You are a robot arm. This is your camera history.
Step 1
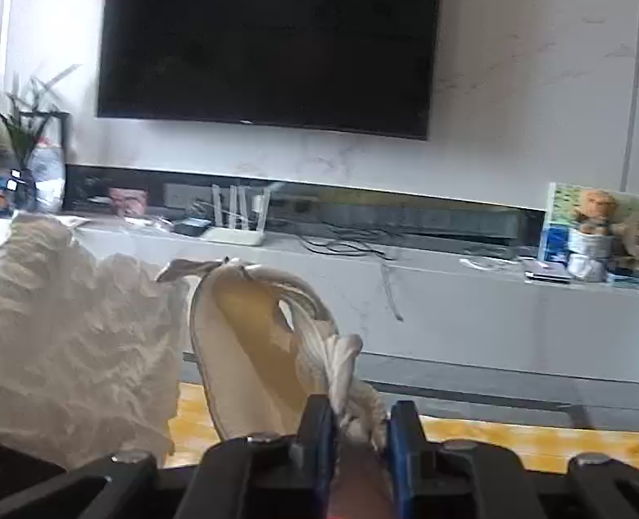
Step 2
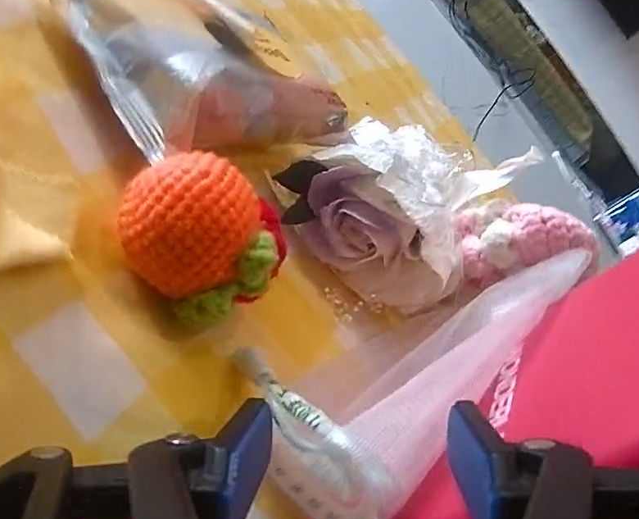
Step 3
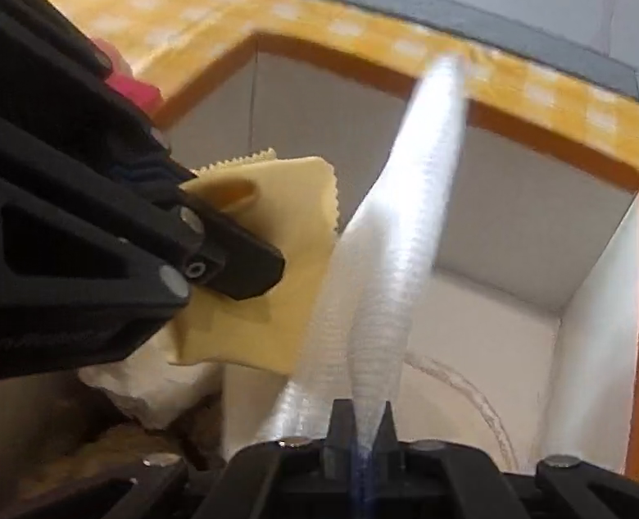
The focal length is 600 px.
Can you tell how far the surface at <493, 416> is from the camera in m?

0.29 m

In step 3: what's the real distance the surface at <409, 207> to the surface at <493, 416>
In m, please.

0.19 m

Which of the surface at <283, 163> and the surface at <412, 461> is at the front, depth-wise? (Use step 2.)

the surface at <412, 461>

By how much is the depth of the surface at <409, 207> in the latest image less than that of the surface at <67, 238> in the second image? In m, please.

0.02 m

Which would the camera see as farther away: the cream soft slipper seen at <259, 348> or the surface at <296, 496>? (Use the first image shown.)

the cream soft slipper seen at <259, 348>

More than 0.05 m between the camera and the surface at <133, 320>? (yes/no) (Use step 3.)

yes

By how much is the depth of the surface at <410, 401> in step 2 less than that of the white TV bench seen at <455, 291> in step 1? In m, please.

1.68 m

